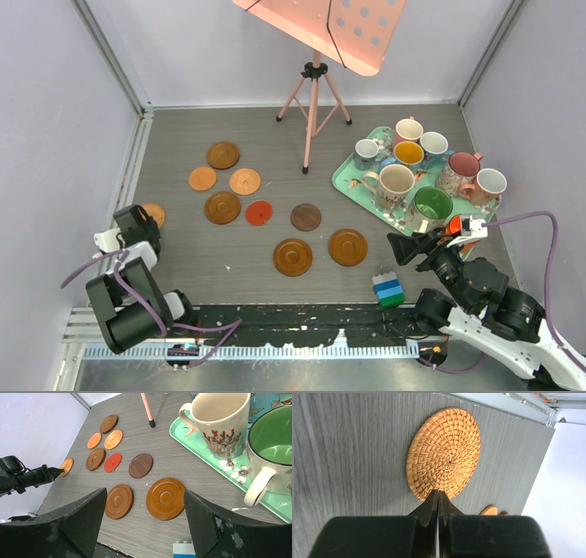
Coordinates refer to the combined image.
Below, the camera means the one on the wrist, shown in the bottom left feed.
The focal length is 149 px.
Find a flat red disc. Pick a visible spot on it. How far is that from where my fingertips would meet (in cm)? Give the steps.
Where the fingertips would meet: at (143, 492), depth: about 14.9 cm
Flat red disc: at (113, 461), depth: about 56.1 cm
Ahead = object depth - fingertip depth = 56.1 - 14.9 = 41.2 cm
Right of the fingertips: about -12.4 cm
Down from the fingertips: about -7.0 cm
Straight-line distance = sqrt(ahead^2 + right^2 + down^2) = sqrt(41.2^2 + (-12.4)^2 + (-7.0)^2) = 43.6 cm
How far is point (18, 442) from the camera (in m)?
0.705
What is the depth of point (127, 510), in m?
0.417
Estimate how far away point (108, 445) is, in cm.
62.6
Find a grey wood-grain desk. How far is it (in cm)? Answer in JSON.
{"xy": [179, 461], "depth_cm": 40.9}
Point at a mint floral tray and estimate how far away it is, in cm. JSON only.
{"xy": [192, 437], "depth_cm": 41.6}
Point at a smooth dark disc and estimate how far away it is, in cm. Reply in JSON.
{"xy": [140, 465], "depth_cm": 47.3}
